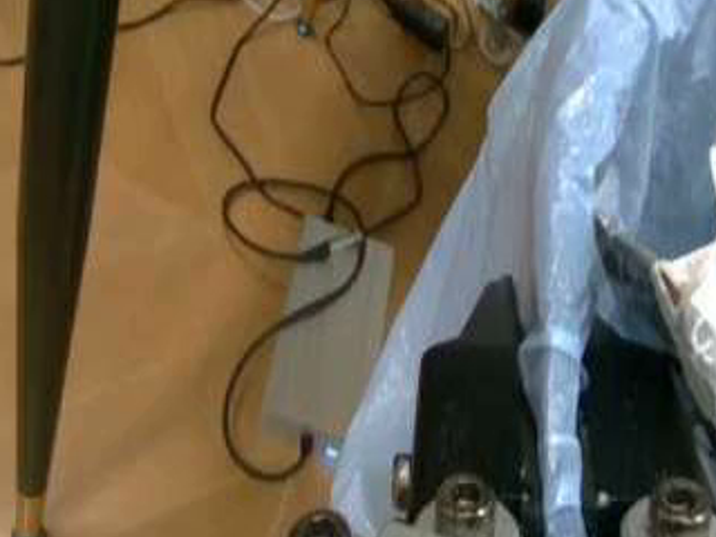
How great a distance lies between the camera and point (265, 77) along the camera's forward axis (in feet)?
4.08

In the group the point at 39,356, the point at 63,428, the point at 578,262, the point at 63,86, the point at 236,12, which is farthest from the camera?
the point at 236,12

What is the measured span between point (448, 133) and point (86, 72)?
879 mm

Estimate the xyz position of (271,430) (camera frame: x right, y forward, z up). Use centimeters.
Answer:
(-10.4, 94.6, -15.5)

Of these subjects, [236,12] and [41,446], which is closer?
[41,446]

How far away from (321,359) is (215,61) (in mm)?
456

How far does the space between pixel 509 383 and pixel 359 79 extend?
1.21 metres

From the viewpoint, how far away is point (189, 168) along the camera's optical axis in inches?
43.96

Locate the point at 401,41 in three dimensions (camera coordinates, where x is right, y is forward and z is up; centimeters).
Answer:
(8.8, 136.9, 31.2)

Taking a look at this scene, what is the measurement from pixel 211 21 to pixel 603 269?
1228 millimetres

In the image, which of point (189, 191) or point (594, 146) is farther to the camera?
point (189, 191)

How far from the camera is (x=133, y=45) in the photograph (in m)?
1.21

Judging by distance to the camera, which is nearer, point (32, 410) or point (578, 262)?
point (578, 262)

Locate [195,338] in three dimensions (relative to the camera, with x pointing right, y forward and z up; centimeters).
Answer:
(-20.3, 98.8, -7.0)

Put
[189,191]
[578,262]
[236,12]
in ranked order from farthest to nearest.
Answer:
[236,12] > [189,191] > [578,262]

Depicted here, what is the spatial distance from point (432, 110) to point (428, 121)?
24 millimetres

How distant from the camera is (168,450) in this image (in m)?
0.91

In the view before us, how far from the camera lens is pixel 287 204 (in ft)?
3.70

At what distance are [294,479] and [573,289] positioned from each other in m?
0.84

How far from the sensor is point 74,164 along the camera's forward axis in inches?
20.15

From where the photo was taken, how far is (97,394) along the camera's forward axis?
925mm

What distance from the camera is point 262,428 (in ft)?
3.10

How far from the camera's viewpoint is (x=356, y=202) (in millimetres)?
1163
